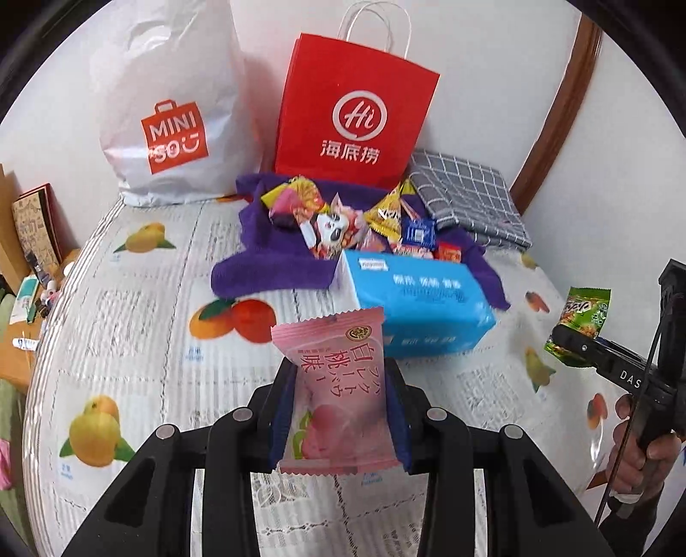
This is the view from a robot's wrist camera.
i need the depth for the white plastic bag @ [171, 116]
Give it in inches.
Around 8.9 in.
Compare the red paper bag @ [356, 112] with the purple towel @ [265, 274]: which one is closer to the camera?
The purple towel, I think.
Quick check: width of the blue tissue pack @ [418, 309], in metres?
It measures about 0.096 m.
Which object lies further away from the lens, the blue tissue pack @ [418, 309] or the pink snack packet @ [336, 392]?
The more distant is the blue tissue pack.
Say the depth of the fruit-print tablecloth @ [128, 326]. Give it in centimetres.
18.9 cm, roughly.
